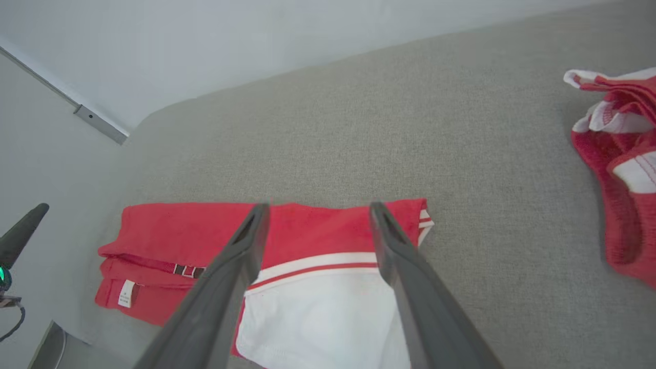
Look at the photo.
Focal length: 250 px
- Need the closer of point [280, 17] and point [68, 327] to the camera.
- Point [68, 327]
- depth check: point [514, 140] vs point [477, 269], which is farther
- Point [514, 140]
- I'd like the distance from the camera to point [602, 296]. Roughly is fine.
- 0.16 meters
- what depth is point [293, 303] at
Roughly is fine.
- 0.22 meters
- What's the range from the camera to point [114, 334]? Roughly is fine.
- 0.30 meters
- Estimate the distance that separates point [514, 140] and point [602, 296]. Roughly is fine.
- 0.13 meters
